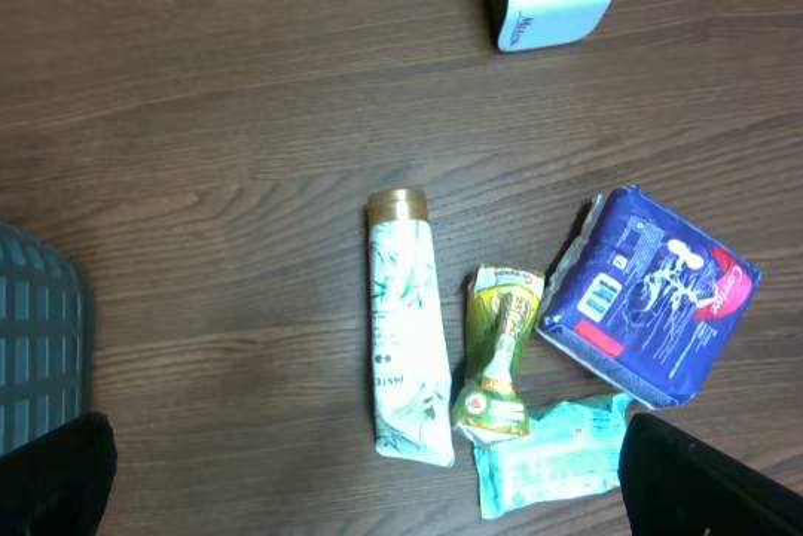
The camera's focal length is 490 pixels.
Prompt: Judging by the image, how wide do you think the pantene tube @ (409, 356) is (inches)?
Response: 2.1in.

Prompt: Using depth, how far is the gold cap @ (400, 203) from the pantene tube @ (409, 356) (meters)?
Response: 0.117m.

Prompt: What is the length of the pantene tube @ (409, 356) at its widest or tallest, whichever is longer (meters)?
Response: 0.203m.

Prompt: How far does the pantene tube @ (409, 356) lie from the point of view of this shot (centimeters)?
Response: 36.1cm.

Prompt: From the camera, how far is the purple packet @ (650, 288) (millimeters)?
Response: 354mm.

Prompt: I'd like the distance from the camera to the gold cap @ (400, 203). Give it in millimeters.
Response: 376mm.

